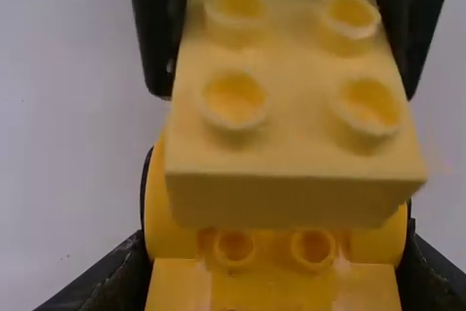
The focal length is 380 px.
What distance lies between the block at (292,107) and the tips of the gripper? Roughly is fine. 6cm
